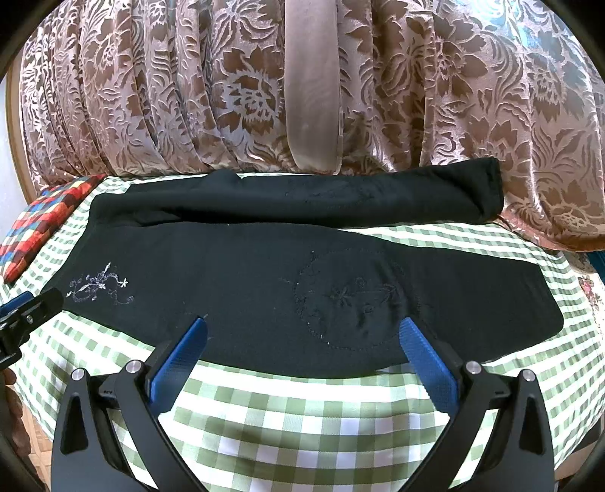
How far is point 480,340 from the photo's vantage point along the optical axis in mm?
185

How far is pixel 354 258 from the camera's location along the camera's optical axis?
10.70 inches

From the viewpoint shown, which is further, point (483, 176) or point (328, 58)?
point (483, 176)

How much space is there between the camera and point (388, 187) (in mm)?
368

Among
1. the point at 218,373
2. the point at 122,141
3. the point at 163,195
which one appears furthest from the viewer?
the point at 122,141

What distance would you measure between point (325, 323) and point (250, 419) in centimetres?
11.1

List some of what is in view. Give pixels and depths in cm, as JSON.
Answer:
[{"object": "black pants", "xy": [265, 288], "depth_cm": 23.8}, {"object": "green-checked tablecloth", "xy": [303, 416], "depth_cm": 14.7}, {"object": "brown floral curtain", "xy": [416, 95], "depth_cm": 30.8}]

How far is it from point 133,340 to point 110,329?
4.2cm

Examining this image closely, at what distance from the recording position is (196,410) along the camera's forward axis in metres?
0.141

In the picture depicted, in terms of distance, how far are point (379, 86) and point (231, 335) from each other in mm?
435

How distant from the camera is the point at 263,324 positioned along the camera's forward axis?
0.208 metres

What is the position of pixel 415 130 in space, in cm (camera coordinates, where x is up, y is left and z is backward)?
(23.9, -21.6, -36.7)

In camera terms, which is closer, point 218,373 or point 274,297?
point 218,373

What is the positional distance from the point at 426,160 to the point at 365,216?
217 millimetres

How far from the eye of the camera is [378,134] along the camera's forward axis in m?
0.393

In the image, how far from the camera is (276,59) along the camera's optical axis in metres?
0.292

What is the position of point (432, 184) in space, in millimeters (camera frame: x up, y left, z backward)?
(130, -239, -370)

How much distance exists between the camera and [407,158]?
420 millimetres
